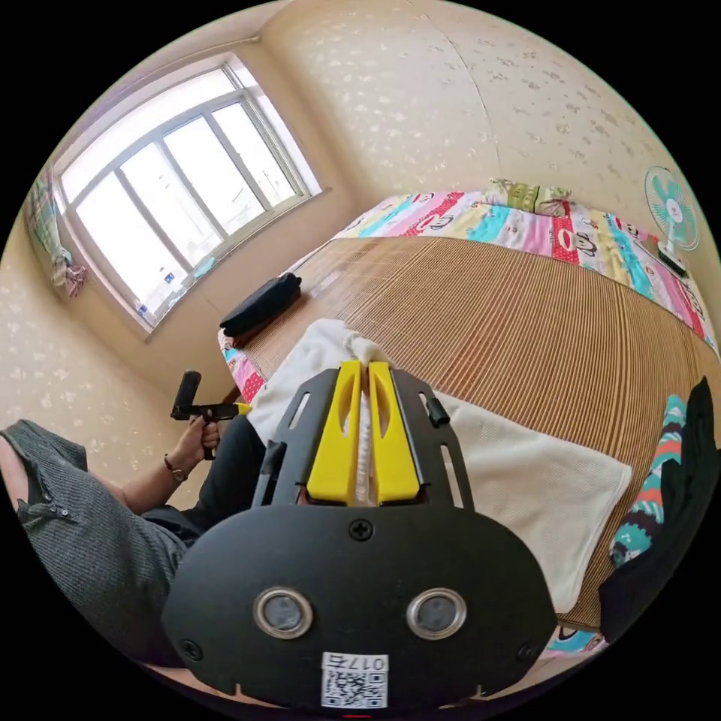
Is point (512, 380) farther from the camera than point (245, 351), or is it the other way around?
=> Point (245, 351)
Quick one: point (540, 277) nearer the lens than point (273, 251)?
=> Yep
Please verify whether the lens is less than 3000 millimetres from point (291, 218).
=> Yep
